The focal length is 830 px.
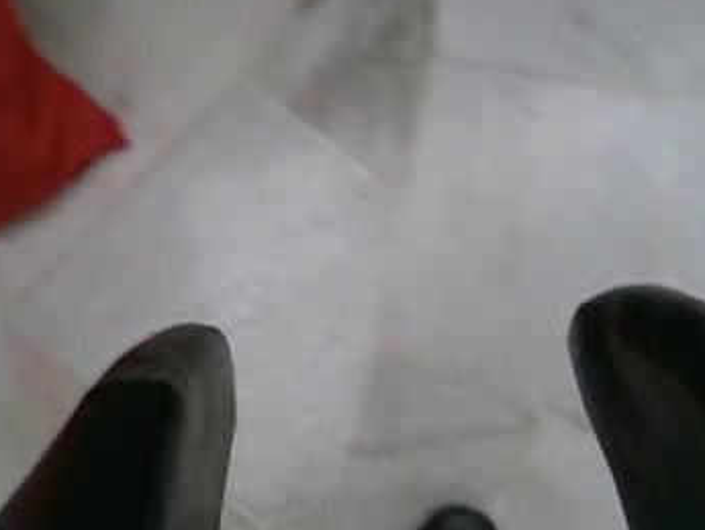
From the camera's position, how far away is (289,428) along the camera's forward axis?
0.653m

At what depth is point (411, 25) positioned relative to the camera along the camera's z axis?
2.287 feet

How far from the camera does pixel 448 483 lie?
0.642 meters

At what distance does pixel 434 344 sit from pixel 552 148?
18.5cm

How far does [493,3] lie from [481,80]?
0.067 meters

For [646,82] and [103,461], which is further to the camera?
[646,82]

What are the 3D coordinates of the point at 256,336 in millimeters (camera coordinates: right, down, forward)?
(-79, 59, 664)

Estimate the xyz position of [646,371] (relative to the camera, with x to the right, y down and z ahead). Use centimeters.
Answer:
(3.0, 1.1, 8.5)

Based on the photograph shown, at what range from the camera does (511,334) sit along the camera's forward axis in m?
0.658

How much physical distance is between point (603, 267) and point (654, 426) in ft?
1.981

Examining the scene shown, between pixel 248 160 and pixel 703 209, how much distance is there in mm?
365

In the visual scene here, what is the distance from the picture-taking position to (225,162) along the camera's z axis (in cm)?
68.7

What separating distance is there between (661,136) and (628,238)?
0.087m

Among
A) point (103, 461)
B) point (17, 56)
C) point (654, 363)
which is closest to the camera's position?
point (103, 461)

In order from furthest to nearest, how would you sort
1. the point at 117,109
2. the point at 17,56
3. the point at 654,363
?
the point at 117,109, the point at 17,56, the point at 654,363

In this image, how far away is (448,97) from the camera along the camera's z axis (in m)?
0.687

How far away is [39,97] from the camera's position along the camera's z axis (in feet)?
2.068

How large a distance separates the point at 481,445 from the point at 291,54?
14.05 inches

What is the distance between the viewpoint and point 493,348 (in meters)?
0.657

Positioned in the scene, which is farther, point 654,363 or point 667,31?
point 667,31

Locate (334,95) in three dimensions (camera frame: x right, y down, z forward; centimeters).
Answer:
(-1.6, -14.0, 69.1)

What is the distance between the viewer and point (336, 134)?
2.251 feet

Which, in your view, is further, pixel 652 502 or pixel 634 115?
pixel 634 115
